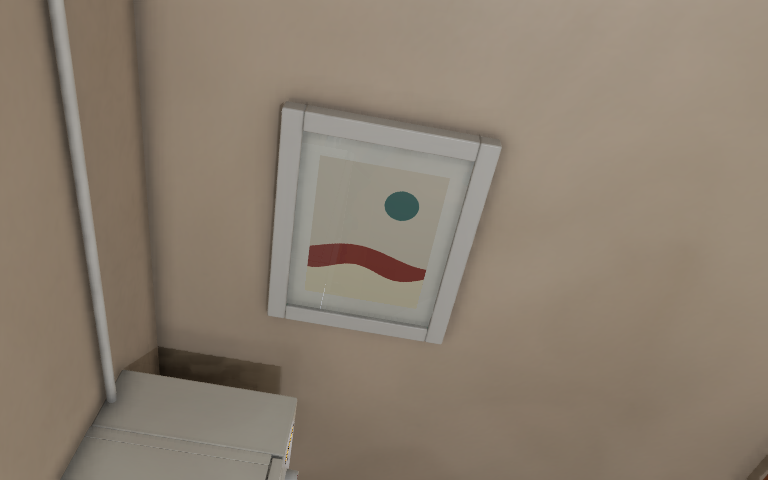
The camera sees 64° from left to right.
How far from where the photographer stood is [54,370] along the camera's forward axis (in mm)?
737

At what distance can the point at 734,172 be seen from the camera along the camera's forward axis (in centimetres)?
85.8

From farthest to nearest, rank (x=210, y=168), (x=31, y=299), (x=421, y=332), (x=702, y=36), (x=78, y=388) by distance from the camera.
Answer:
(x=421, y=332), (x=210, y=168), (x=78, y=388), (x=702, y=36), (x=31, y=299)

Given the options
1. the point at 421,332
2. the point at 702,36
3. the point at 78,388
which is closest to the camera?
the point at 702,36

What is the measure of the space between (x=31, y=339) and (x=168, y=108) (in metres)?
0.36

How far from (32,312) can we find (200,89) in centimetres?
35.7

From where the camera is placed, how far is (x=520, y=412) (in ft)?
3.85

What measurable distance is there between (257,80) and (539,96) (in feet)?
1.23

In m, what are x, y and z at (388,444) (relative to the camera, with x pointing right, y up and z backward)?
(0.009, -0.415, -1.254)

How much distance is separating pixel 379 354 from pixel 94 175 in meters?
0.57

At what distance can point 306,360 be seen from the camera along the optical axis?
1.13 m

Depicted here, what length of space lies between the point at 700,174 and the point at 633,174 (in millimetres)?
91

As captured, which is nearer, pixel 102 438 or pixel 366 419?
pixel 102 438

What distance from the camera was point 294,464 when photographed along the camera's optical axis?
131.5 centimetres

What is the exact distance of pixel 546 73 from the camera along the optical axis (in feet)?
2.61

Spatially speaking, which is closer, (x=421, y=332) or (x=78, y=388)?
(x=78, y=388)

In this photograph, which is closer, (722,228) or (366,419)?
(722,228)

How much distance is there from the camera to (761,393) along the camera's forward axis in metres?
1.10

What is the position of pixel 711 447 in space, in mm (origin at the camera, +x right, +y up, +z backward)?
(633, -401, -1193)

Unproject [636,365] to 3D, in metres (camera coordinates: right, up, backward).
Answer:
(0.442, -0.220, -1.082)

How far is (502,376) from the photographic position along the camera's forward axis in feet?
3.67

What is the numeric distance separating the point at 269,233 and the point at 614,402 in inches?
27.57

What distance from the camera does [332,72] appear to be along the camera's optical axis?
0.81m
